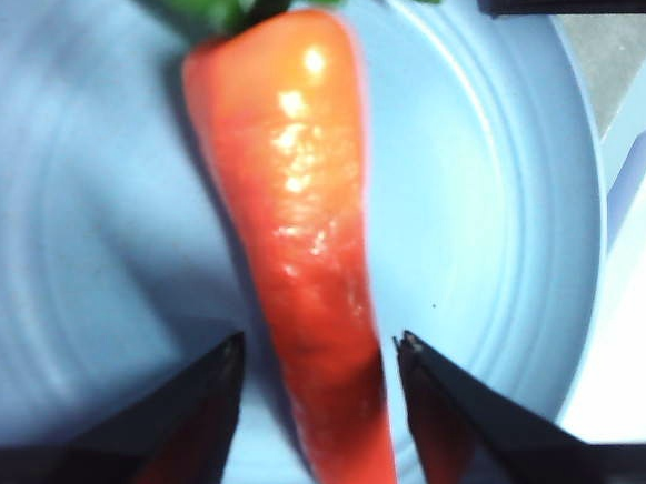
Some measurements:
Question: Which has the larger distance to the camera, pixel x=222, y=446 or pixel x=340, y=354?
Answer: pixel x=340, y=354

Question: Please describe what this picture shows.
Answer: The picture shows a shiny, tapered red-orange object with green at its top end, lying on a round blue dish, with the dark jaws of a gripper on either side of its lower part.

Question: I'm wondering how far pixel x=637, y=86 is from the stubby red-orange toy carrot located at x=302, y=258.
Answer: 11.9 inches

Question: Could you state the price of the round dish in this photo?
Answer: The price of the dish cannot be determined from the photo.

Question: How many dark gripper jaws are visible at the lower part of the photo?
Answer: Two jaws

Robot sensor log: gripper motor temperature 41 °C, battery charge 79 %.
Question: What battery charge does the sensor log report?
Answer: 79 %

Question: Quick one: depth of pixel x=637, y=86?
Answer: 12.7 inches

